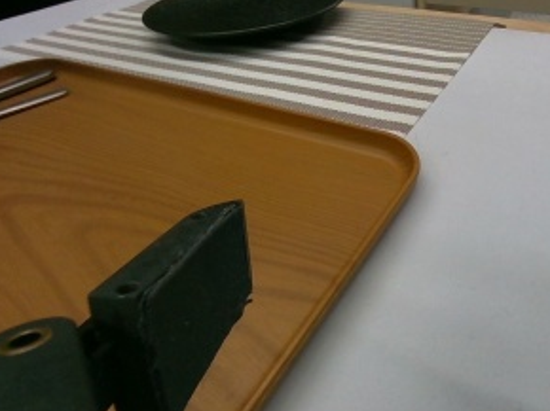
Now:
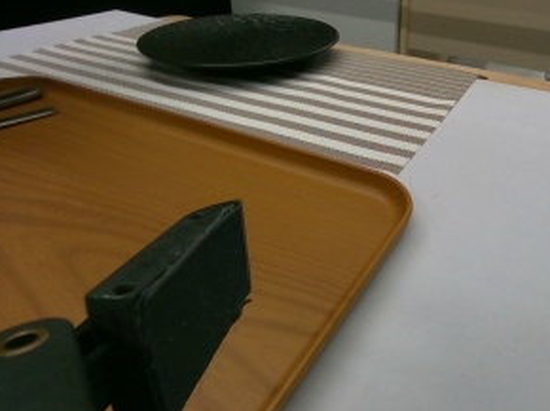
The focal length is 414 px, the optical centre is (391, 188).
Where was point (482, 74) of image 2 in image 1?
[500, 23]
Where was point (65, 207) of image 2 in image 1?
[78, 185]
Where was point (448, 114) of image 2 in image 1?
[461, 67]
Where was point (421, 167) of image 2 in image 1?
[432, 124]
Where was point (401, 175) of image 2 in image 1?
[410, 134]
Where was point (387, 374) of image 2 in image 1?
[393, 338]
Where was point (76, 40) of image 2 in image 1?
[87, 20]
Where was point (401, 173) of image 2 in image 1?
[410, 132]
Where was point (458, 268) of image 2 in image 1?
[468, 227]
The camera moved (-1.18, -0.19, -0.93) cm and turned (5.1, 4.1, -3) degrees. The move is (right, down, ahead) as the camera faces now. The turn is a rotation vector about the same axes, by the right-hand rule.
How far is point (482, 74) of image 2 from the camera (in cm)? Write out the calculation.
Match in image 1: (500, 23)
Lens distortion: small
With the camera's turn undone = (500, 23) rotated by (-5.1, -4.1, 3) degrees = (473, 71)
Parallax in x = 473 - 482 = -9 px, too small to triangulate
Depth by eye ≈ 45.3 cm
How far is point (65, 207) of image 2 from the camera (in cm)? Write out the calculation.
Match in image 1: (78, 185)
Lens distortion: small
With the camera's turn undone = (78, 185) rotated by (-5.1, -4.1, 3) degrees = (28, 205)
Parallax in x = 28 - 65 = -37 px
Pixels from centre = 28 - 391 = -363 px
Depth = (focal length × move right - pixels from centre × move ahead) / parallax = (414 × (-1.18) - (-363) × (-0.93)) / (-37) = (-488.52 - 337.59) / (-37) = -826.11 / (-37) = 22.3 cm
